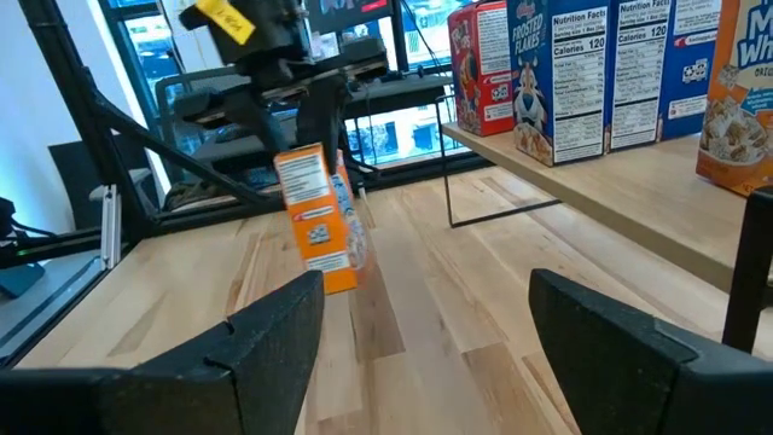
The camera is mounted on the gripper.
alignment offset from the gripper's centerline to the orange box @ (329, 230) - left: 6.3 cm; down: 6.4 cm
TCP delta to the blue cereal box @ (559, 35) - right: 9.5 cm; up: 7.7 cm; forward: 17.9 cm
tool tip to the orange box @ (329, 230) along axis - 19.5 cm
